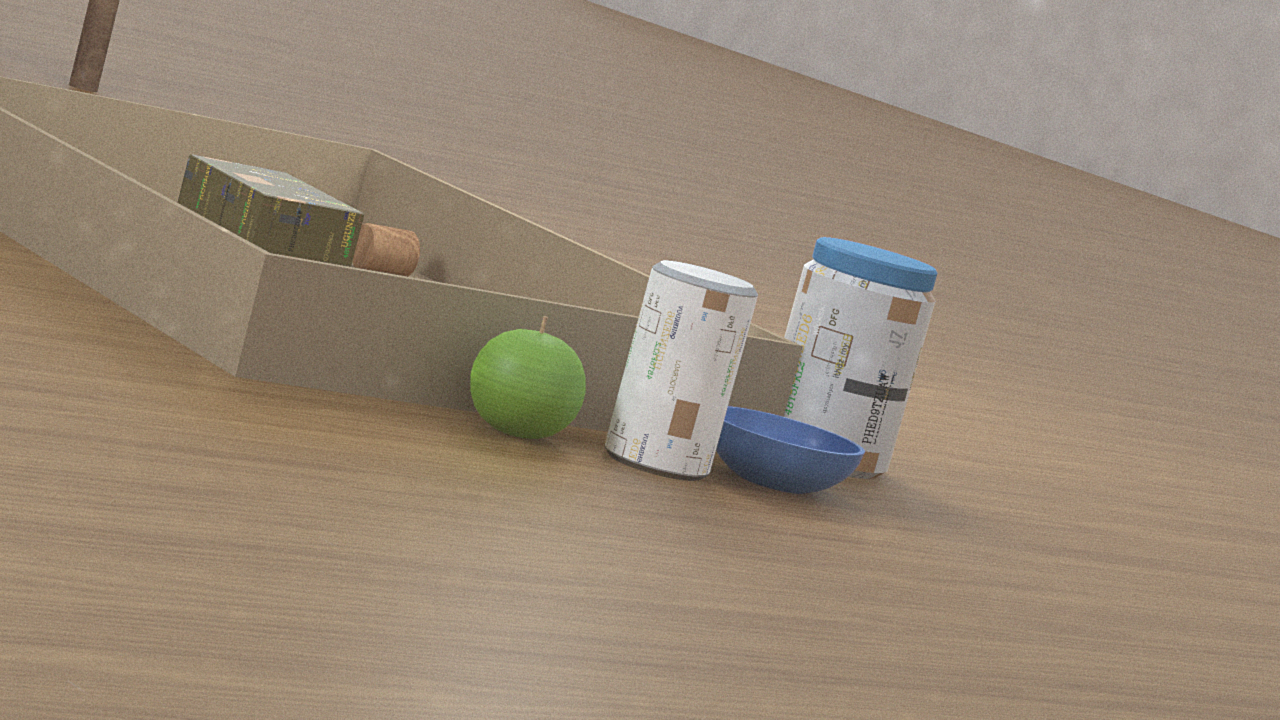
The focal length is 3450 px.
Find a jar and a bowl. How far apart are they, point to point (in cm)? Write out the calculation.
Jar: at (858, 344), depth ≈ 223.0 cm
Bowl: at (785, 452), depth ≈ 210.1 cm
Gap in the image plane ≈ 8.5 cm
Depth gap = 223.0 - 210.1 = 12.9 cm
Total distance = sqrt(gap in the image plane^2 + depth gap^2) = sqrt(8.5^2 + 12.9^2) = 15.4 cm
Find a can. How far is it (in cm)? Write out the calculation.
Location: (680, 371)
Edges: (653, 473), (708, 269)
Span in the image = sqrt((708 - 653)^2 + (473 - 269)^2) = 211 px
True span ≈ 12.6 cm
Distance = focal length * true span / span in the image = 3450 * 12.6 / 211 = 206.0 cm
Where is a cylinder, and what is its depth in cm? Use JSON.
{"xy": [387, 250], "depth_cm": 255.5}
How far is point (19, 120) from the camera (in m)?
2.322
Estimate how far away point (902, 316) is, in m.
2.234
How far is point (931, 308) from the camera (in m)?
2.257
